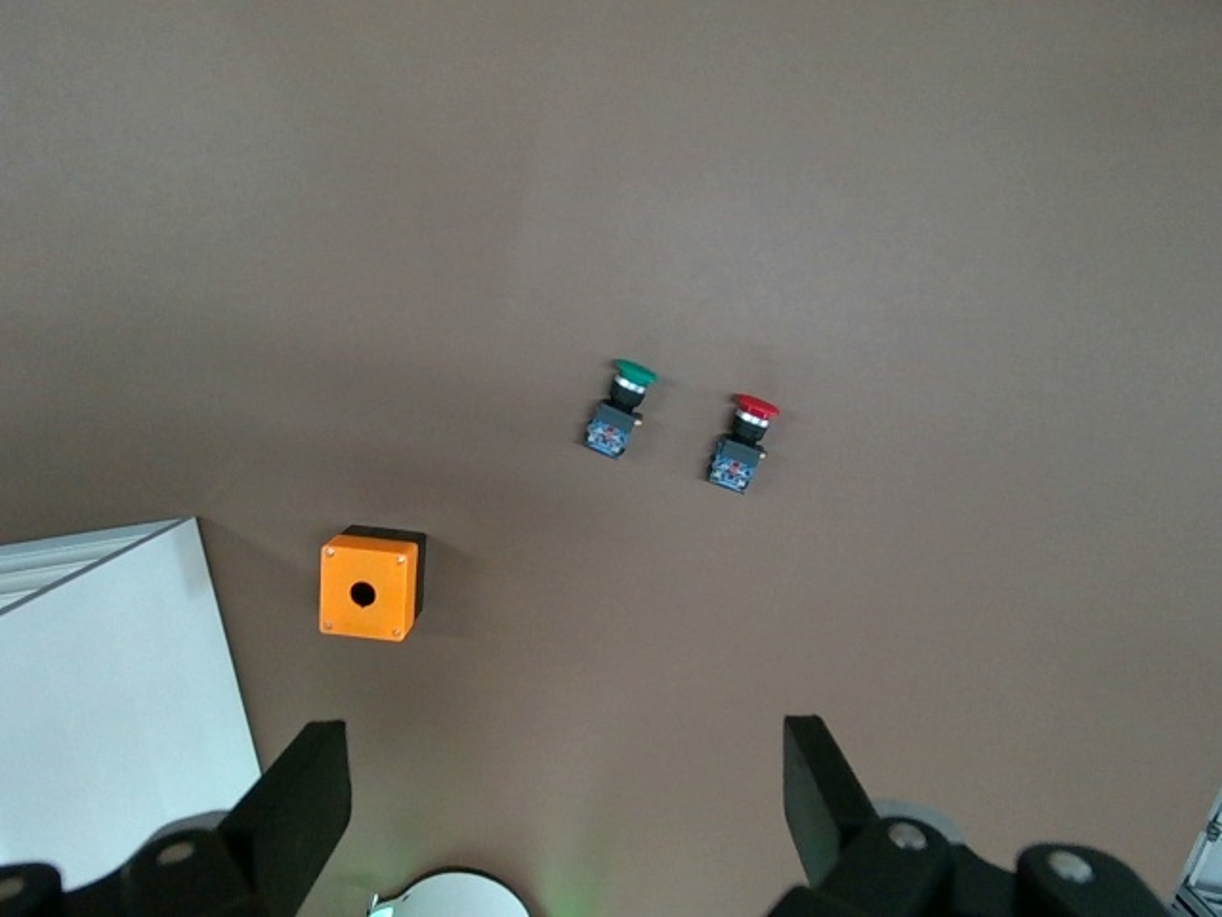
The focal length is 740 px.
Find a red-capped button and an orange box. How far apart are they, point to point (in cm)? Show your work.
Red-capped button: at (749, 402), depth ~ 62.3 cm
Orange box: at (371, 593), depth ~ 62.8 cm
Gap in the image plane ~ 35.9 cm
Depth gap = 62.8 - 62.3 = 0.5 cm
Straight-line distance = sqrt(gap in the image plane**2 + depth gap**2) = sqrt(35.9**2 + 0.5**2) = 35.9 cm
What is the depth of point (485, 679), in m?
0.698
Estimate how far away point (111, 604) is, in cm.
54.1
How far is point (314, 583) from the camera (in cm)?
68.1
